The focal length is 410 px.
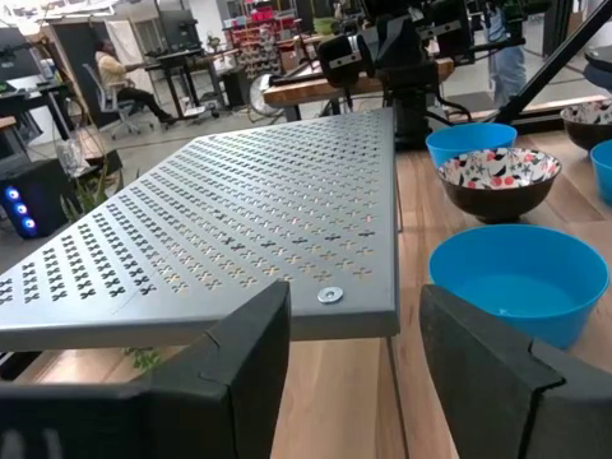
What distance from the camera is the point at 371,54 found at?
52.7 centimetres

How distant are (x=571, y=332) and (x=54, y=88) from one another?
4.32 m

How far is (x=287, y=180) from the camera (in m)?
0.28

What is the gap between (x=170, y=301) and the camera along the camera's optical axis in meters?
0.18

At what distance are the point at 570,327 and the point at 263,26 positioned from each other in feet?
15.48

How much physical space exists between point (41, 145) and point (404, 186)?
4070 mm

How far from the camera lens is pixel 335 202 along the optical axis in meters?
0.23

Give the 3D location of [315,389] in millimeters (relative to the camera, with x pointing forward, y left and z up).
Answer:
(287, -7, -112)

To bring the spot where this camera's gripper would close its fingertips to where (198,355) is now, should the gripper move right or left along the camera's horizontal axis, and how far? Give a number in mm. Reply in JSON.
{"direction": "left", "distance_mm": 33}

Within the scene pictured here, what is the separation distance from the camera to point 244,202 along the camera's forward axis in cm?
26.2

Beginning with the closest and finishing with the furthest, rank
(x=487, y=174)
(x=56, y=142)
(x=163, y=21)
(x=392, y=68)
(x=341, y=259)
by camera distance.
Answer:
1. (x=341, y=259)
2. (x=487, y=174)
3. (x=392, y=68)
4. (x=56, y=142)
5. (x=163, y=21)

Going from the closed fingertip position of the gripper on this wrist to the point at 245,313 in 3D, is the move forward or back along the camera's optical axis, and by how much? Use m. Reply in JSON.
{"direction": "back", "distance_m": 0.024}

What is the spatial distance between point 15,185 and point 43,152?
0.90 meters

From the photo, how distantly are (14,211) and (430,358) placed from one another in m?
3.56

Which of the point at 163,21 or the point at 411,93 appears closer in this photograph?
the point at 411,93

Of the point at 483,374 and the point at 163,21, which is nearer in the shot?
the point at 483,374

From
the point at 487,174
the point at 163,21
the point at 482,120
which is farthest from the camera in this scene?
the point at 163,21

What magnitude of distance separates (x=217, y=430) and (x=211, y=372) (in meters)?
0.01

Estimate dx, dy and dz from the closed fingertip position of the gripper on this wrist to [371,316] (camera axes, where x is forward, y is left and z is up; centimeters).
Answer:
(3.5, -0.8, -1.1)

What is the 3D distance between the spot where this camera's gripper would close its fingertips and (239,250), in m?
0.11

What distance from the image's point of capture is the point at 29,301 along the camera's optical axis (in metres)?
0.20

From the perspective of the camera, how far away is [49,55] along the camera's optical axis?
3.85 metres

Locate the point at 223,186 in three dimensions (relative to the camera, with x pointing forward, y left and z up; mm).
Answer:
(297, 58, 30)

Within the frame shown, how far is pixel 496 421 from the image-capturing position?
0.07m

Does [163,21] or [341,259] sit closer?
[341,259]

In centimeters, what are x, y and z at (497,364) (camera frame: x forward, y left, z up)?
(6.7, -3.2, -2.3)

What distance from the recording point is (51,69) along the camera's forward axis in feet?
12.42
